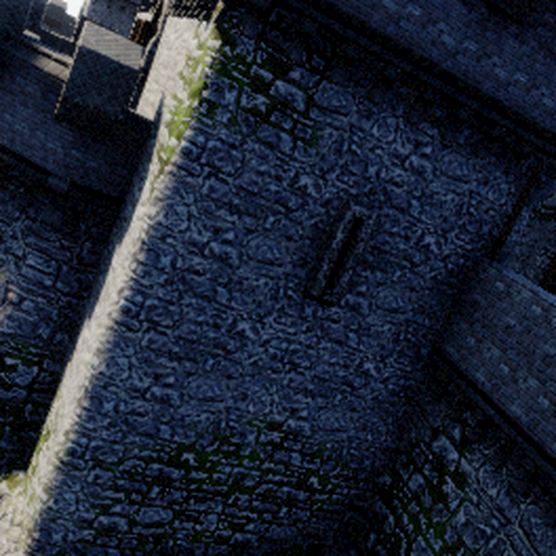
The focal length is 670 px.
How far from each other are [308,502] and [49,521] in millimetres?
6359

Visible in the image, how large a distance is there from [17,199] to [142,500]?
27.4 ft

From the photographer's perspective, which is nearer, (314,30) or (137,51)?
(314,30)

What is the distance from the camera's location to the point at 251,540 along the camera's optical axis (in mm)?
17955

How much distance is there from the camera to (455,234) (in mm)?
16310

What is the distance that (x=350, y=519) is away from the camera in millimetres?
18629

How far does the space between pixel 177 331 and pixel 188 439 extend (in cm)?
285

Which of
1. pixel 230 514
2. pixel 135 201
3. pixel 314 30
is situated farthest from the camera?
pixel 230 514

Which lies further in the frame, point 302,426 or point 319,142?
point 302,426

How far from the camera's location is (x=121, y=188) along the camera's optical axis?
17.9m

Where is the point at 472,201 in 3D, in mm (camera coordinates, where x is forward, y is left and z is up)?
(16107, -4802, 1860)

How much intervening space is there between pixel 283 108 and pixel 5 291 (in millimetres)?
9490

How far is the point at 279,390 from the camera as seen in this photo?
1657 centimetres

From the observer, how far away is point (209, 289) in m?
15.2

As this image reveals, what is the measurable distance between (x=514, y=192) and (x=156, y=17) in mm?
13696

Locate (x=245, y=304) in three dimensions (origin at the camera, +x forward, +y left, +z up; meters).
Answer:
(15.56, 0.66, -0.63)

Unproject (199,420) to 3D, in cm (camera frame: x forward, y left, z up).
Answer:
(1628, 180, -342)

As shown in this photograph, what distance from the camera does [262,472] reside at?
56.7 feet

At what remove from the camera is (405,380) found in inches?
686

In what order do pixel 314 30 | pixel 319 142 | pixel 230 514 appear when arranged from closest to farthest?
pixel 314 30 → pixel 319 142 → pixel 230 514

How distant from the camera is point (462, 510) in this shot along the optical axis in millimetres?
14947

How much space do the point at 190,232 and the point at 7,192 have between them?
21.9ft

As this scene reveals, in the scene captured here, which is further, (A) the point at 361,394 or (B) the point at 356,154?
(A) the point at 361,394
